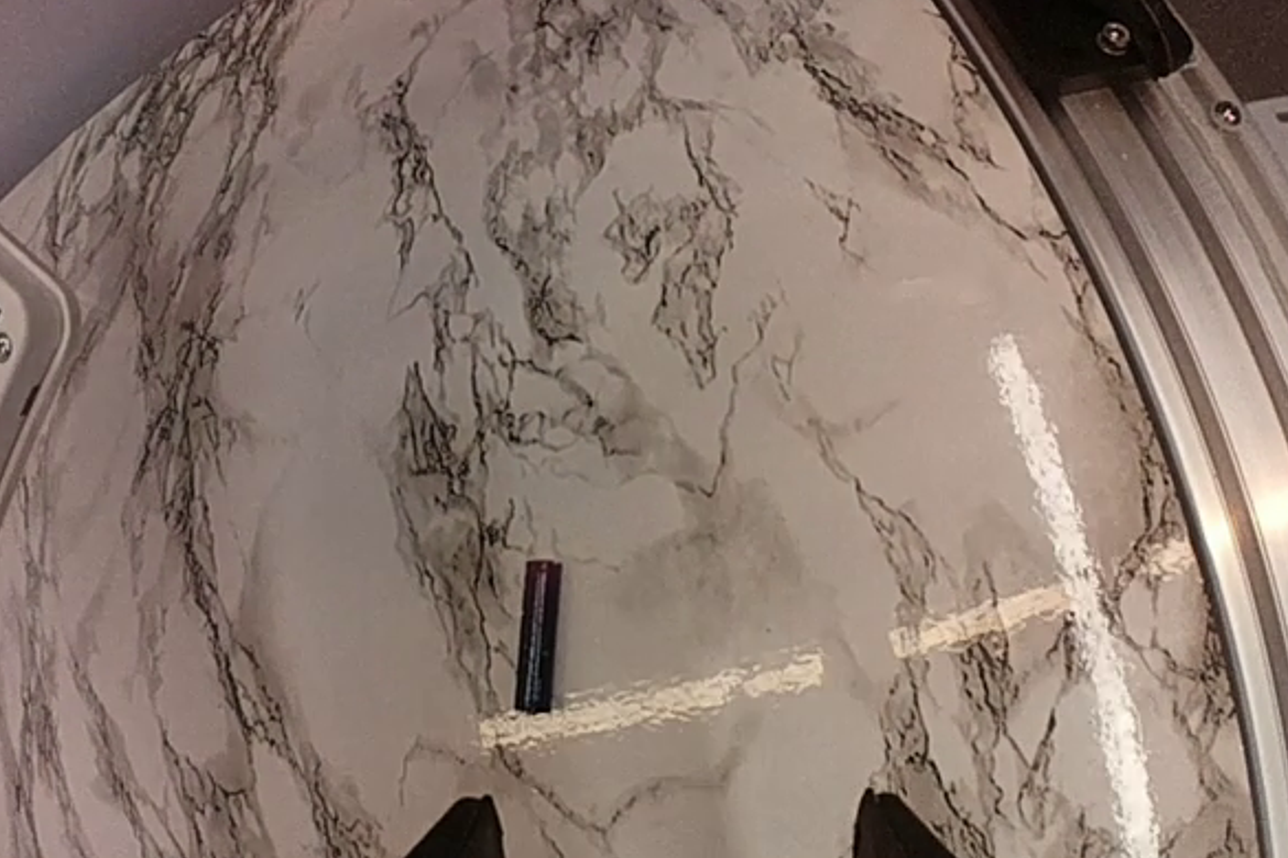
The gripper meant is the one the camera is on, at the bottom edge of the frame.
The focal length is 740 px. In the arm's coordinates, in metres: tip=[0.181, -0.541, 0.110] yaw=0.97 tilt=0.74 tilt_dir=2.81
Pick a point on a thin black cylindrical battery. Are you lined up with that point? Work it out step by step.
Thin black cylindrical battery: pixel (540, 575)
Where the gripper would land if lowered straight down: (769, 750)
Error right in the image ≈ -0.061 m
Error up in the image ≈ 0.049 m
Image right, in the arm's axes = (cos(yaw), sin(yaw)) = (cos(0.97), sin(0.97)) = (0.565, 0.825)
Image up, in the arm's axes = (-sin(yaw), cos(yaw)) = (-0.825, 0.565)
Move = error right × image right + error up × image up = -0.061 × (0.565, 0.825) + 0.049 × (-0.825, 0.565) = (-0.075, -0.023) m
Target = tip + move = (0.181, -0.541) + (-0.075, -0.023) = (0.106, -0.564) m
Distance to move = √((-0.075)² + (-0.023)²) = 0.078 m
Lined up (within 0.02 m)? 0.078 ≥ 0.02, so no
